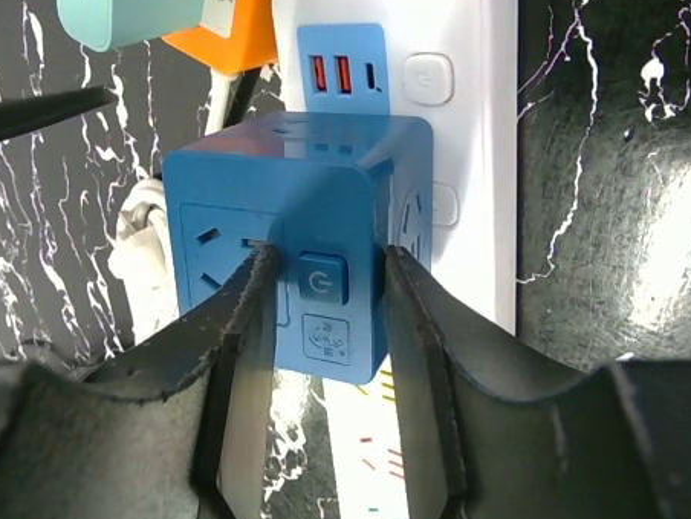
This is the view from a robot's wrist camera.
Q1. with the gripper stationary, does the white power strip located at x=447, y=17 need to move left to line up with it?
A1. yes

Q2. On screen, must the white power strip located at x=447, y=17 move down or up to reach the blue plug located at x=330, y=189?
A2. down

Q3. Compared to the blue plug located at x=330, y=189, does the white power strip located at x=447, y=17 lie to the left or the right in this wrist-camera image?
A3. right

Q4. Would a 10 centimetres forward shift leave the gripper's fingertips beyond the white power strip located at x=447, y=17?
A4. yes

